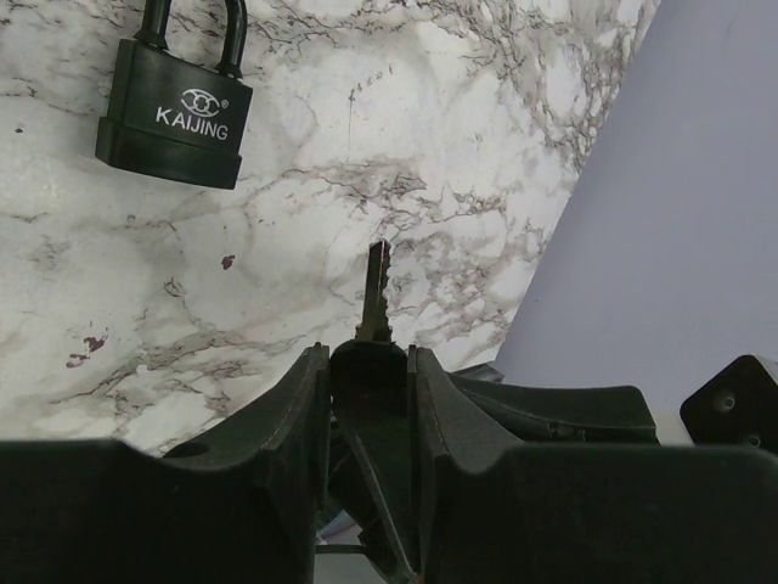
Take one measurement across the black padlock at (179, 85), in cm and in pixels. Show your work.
Real size ≈ 5.4 cm
Endpoints: (114, 75), (251, 97)
Size in the image = √((251 − 114)² + (97 − 75)²) = 139 px
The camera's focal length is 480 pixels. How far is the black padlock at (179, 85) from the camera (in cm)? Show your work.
Depth = focal length × real size / size in the image = 480 × 5.4 / 139 = 18.6 cm
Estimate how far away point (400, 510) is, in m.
0.158
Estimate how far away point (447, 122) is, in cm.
35.8
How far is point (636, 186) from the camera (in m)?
0.570
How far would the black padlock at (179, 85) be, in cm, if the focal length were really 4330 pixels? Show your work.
Depth = focal length × real size / size in the image = 4330 × 5.4 / 139 = 168.2 cm
